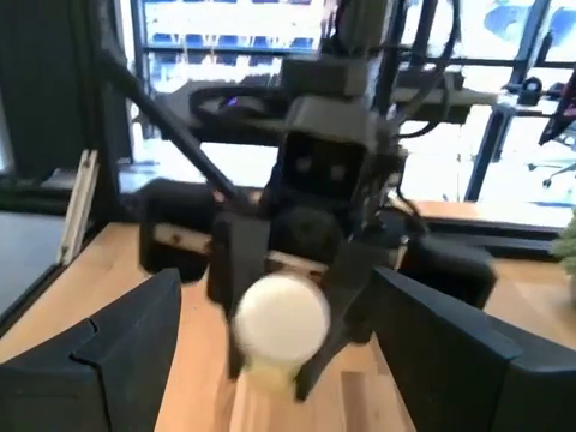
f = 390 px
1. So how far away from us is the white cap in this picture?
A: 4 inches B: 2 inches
A
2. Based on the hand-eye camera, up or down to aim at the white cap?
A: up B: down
B
